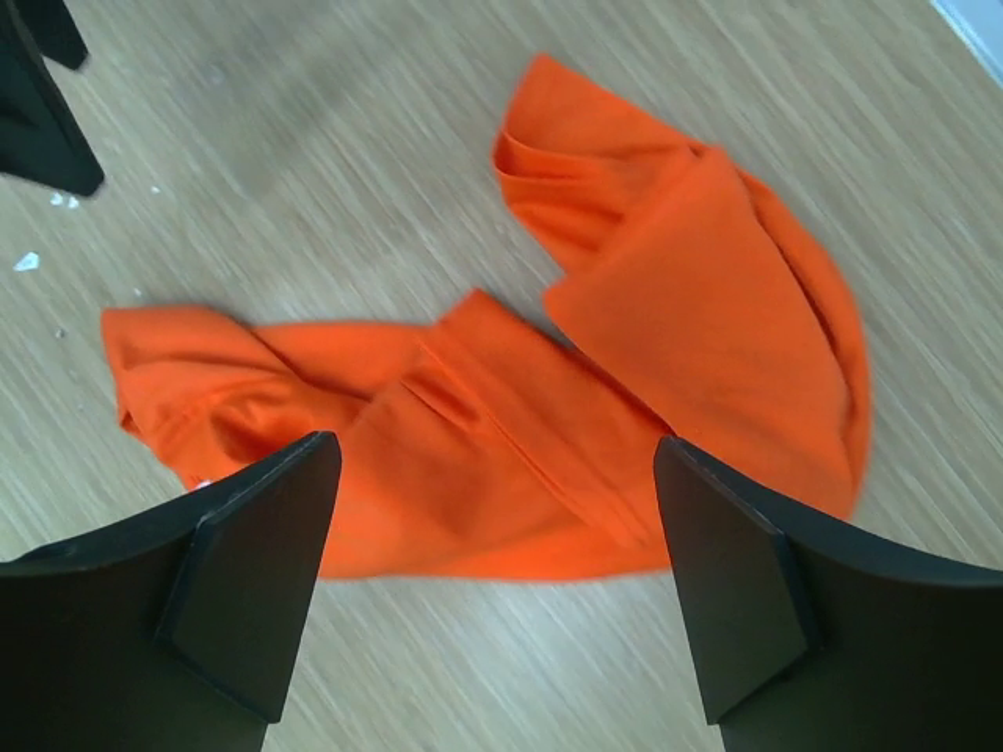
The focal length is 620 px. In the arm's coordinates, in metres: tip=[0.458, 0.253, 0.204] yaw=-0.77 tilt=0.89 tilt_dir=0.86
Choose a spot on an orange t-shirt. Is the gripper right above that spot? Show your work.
Orange t-shirt: pixel (627, 376)
Going straight down, the gripper lands at: (520, 418)
Offset right in the picture: about 0.051 m
Offset up in the picture: about 0.020 m
Picture right, in the arm's axes = (cos(yaw), sin(yaw)) = (cos(-0.77), sin(-0.77)) = (0.718, -0.696)
Picture up, in the arm's axes = (-sin(yaw), cos(yaw)) = (0.696, 0.718)
Move = offset right * picture right + offset up * picture up = 0.051 * (0.718, -0.696) + 0.020 * (0.696, 0.718) = (0.051, -0.021) m
Goal = tip + move = (0.458, 0.253) + (0.051, -0.021) = (0.509, 0.232) m
Length of the move = sqrt(0.051^2 + (-0.021)^2) = 0.055 m
Lined up (within 0.02 m)? 0.055 >= 0.02, so no
